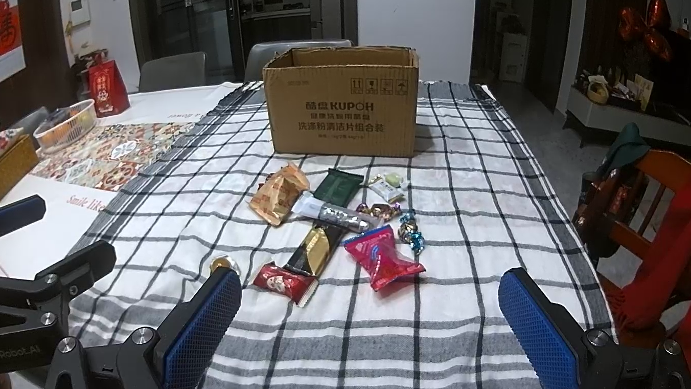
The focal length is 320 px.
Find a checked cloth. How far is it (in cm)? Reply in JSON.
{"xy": [412, 382], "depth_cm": 21.2}
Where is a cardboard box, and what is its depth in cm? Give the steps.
Position in the image: (341, 100)
Endpoints: (266, 97), (416, 102)
Size in pixels = √((416 − 266)² + (102 − 97)²) = 150 px
Real size ≈ 22.6 cm
Distance = focal length × real size ÷ size in pixels = 320 × 22.6 ÷ 150 = 48.2 cm
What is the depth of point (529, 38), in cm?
296.7
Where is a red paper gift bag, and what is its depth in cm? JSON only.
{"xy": [108, 91], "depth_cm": 74.7}
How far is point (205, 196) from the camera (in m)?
0.420
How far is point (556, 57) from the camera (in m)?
2.467
